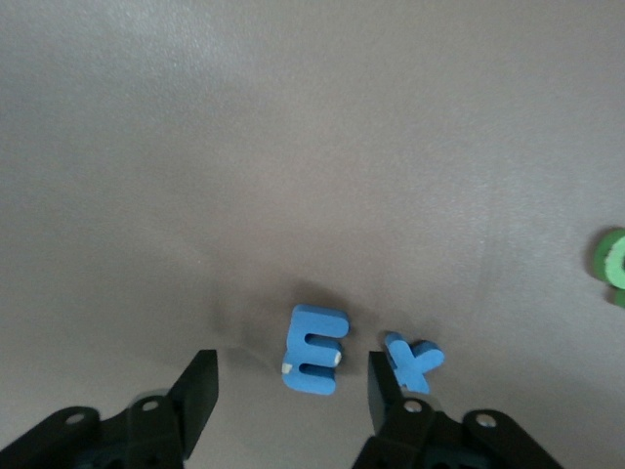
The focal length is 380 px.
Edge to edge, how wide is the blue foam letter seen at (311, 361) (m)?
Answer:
0.02
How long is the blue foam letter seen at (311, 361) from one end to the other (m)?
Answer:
0.04
